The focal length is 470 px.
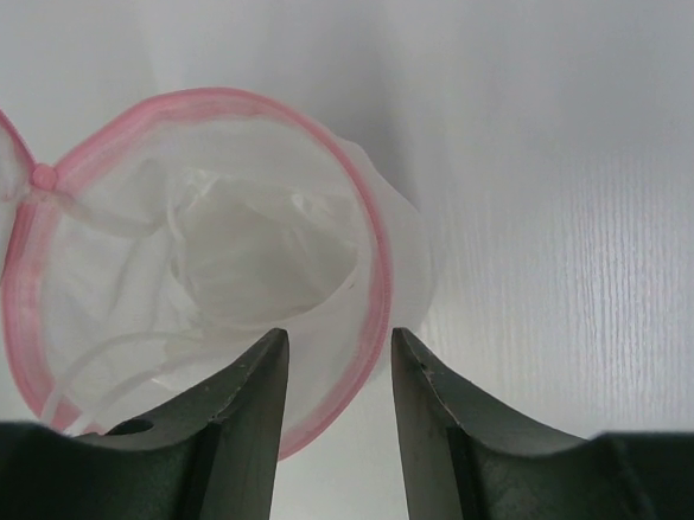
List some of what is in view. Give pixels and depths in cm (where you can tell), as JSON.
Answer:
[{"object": "bra", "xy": [256, 263], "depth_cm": 26.2}, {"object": "open laundry bag", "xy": [374, 257]}]

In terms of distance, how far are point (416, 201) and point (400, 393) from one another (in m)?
0.17

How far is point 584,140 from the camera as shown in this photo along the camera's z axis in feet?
0.82

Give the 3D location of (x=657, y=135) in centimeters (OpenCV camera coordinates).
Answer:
(16.1, -6.5, 23.9)

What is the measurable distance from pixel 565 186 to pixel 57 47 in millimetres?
365

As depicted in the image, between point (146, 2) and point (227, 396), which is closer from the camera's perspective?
point (227, 396)

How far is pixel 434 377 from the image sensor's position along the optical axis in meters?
0.10

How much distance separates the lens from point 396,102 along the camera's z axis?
10.91 inches

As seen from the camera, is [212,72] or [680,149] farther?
[212,72]

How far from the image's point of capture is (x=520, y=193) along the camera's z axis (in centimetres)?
26.2

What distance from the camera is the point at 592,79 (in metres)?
0.25

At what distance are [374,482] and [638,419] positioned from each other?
16.6 cm

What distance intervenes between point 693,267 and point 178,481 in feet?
0.91

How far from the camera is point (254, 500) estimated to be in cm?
9.2

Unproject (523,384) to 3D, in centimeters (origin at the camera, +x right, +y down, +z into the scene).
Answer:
(10.5, 7.4, 27.2)

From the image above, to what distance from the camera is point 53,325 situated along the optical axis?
0.668ft

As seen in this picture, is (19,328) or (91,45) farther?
(91,45)

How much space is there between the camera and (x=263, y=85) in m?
0.30
